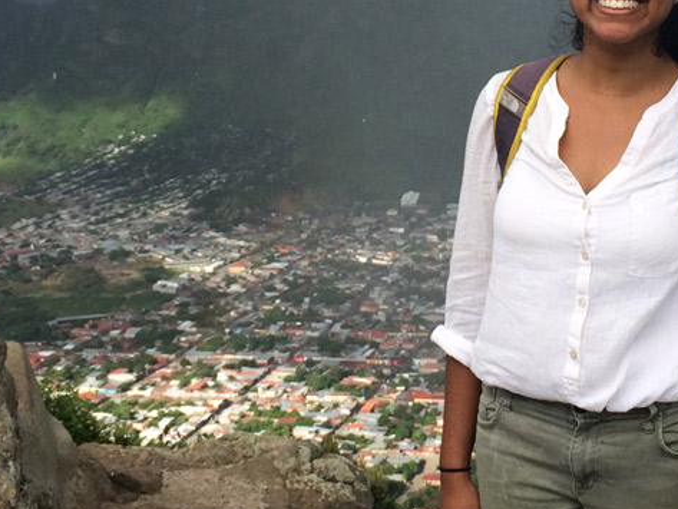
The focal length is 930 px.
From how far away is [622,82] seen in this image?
1.91m

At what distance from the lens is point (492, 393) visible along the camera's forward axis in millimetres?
2045

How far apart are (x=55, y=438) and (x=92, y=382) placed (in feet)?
104

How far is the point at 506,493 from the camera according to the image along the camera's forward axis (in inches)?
78.9

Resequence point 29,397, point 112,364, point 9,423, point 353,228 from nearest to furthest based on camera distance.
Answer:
point 9,423, point 29,397, point 112,364, point 353,228

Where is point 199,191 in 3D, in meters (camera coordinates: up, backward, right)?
(5.05, -74.08, -10.94)

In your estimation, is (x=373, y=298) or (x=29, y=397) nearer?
(x=29, y=397)

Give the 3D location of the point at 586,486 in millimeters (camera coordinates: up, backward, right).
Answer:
(-470, -1898, 504)

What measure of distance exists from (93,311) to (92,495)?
44.6 metres

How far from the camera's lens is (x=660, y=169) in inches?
69.8

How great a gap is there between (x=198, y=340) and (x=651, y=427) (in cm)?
4384

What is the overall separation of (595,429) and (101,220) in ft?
223

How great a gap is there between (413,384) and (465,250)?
35856mm

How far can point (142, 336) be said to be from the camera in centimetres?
4402

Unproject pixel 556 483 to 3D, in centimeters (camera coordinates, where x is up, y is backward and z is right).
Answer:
(-47, -193, 45)

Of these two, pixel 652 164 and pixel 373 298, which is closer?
pixel 652 164

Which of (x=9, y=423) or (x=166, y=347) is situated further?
(x=166, y=347)

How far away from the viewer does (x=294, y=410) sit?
3433cm

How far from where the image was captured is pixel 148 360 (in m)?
40.3

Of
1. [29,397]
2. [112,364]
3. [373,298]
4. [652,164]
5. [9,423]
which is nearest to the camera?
[652,164]

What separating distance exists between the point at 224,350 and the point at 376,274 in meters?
16.6

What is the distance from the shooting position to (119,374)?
124 feet

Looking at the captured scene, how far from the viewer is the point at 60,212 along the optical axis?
66.8 meters
